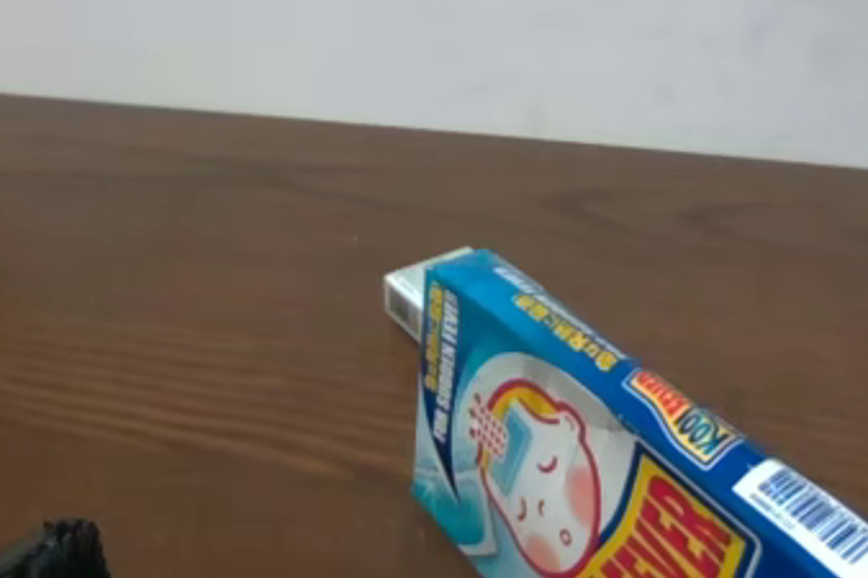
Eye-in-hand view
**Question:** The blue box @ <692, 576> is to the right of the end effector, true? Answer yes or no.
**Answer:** yes

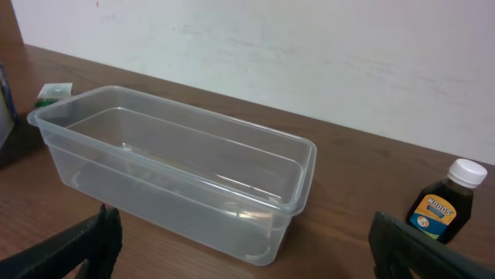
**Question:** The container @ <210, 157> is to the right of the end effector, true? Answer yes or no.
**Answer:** no

